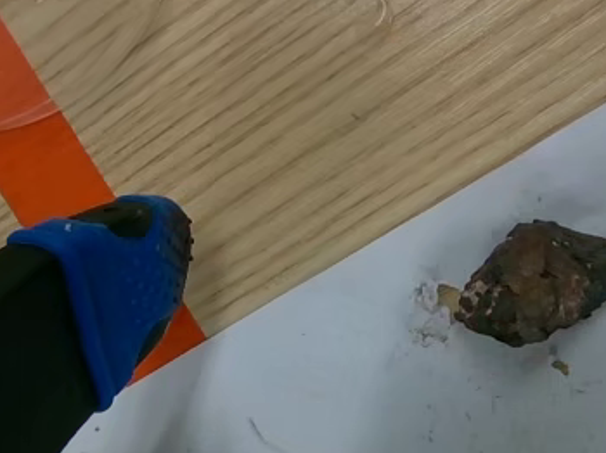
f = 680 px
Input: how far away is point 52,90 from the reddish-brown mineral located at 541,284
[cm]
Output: Estimated: 9.7 cm.
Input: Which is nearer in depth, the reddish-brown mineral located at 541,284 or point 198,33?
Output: Pretty sure it's the reddish-brown mineral located at 541,284.
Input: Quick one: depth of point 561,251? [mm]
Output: Close to 106 mm.
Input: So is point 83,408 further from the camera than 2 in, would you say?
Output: yes
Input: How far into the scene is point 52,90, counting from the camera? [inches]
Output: Roughly 5.4 in from the viewpoint.
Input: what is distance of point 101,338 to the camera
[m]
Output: 0.098 m or so.
